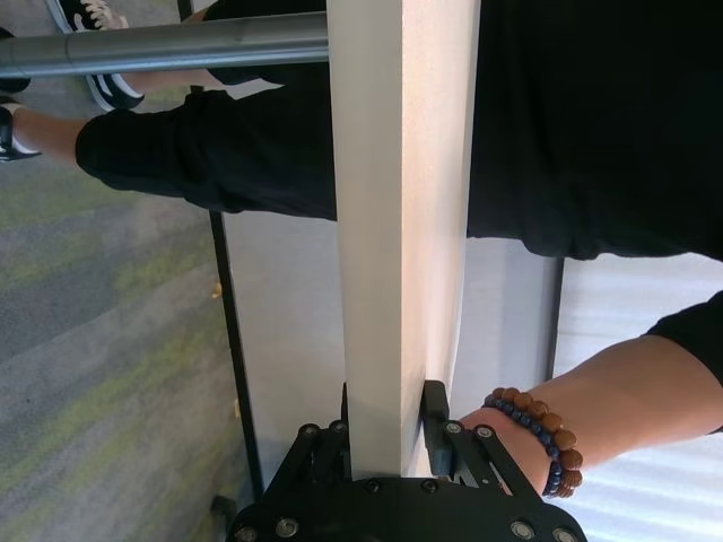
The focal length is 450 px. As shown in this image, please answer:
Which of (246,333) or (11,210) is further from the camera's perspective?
(246,333)

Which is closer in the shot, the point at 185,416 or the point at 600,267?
the point at 600,267

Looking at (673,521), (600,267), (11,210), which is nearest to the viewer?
(11,210)

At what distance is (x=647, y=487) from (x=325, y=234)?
1143 mm

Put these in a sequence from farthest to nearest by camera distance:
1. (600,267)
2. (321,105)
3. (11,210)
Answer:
(600,267) → (11,210) → (321,105)

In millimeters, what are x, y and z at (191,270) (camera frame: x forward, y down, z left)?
(1274, -9, 487)

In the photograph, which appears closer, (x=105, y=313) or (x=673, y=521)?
(x=105, y=313)

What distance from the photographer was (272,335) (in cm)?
144.7

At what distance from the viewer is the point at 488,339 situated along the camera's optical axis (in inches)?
49.27

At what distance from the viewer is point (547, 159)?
1.373ft

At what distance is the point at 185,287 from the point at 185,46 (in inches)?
40.61

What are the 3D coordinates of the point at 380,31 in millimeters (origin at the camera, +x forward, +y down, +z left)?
(93, -51, -4)

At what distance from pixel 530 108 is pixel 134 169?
49.9 cm

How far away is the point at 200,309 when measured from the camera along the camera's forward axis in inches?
52.06

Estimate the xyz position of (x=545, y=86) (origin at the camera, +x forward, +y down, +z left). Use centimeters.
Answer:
(39.9, -16.9, -16.6)

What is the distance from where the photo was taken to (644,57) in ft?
1.178

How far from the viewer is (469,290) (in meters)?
1.229

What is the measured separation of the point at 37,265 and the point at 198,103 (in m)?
0.521

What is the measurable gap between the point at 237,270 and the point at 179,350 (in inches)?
12.00

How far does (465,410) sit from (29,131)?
123.0 centimetres

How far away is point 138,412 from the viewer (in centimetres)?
109.6

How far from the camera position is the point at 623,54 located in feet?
1.201

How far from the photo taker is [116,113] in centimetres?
62.3
